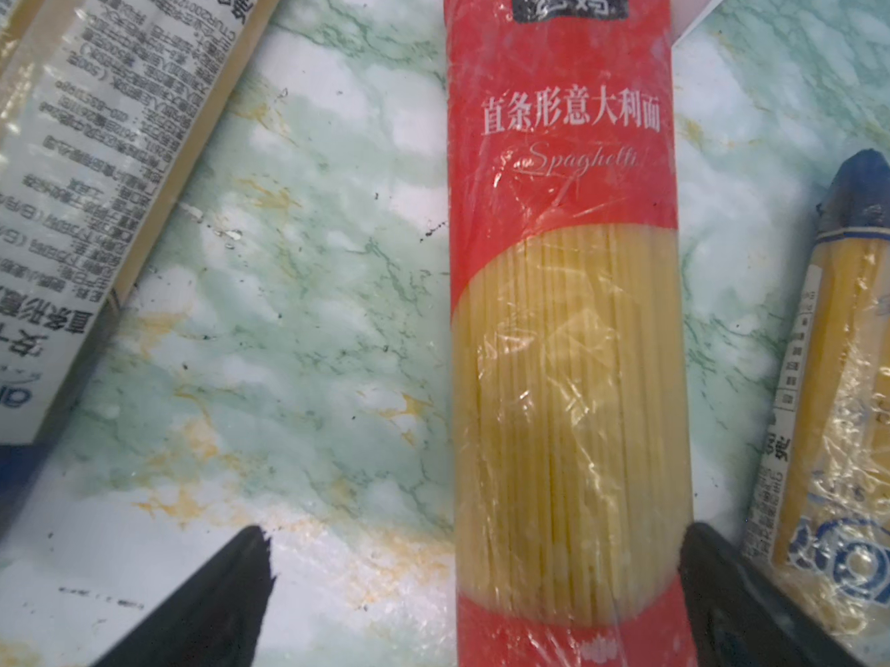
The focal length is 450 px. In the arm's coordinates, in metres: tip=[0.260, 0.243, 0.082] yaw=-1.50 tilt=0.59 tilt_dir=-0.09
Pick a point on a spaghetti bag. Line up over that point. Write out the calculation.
Spaghetti bag: pixel (569, 400)
Going straight down, the gripper lands at: (445, 464)
Error right in the picture ≈ 0.035 m
Error up in the picture ≈ 0.025 m
Picture right, in the arm's axes = (cos(yaw), sin(yaw)) = (cos(-1.50), sin(-1.50)) = (0.071, -0.997)
Picture up, in the arm's axes = (-sin(yaw), cos(yaw)) = (0.997, 0.071)
Move = error right * picture right + error up * picture up = 0.035 * (0.071, -0.997) + 0.025 * (0.997, 0.071) = (0.027, -0.033) m
Goal = tip + move = (0.260, 0.243) + (0.027, -0.033) = (0.287, 0.210) m
Length of the move = sqrt(0.027^2 + (-0.033)^2) = 0.043 m
Already lined up (within 0.02 m)? 0.043 >= 0.02, so no
